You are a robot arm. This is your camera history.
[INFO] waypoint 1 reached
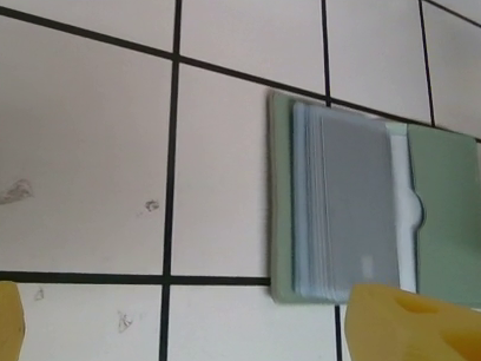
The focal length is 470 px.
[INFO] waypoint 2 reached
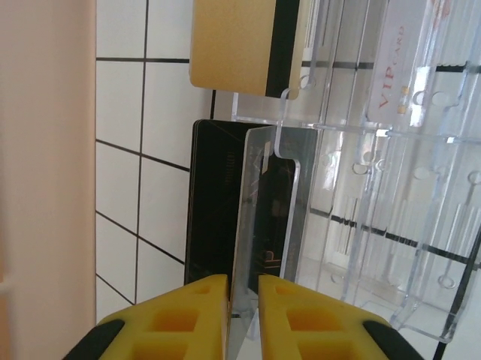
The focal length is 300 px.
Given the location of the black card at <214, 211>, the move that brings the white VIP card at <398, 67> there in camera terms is 4.0 inches to the left, 3.1 inches down and 1.8 inches back.
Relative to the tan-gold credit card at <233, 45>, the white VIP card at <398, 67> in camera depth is farther.
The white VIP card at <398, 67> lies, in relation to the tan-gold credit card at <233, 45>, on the right side of it in the image.
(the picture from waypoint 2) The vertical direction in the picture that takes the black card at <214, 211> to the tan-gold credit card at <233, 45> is up.
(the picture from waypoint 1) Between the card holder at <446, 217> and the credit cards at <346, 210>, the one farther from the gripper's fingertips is the card holder.
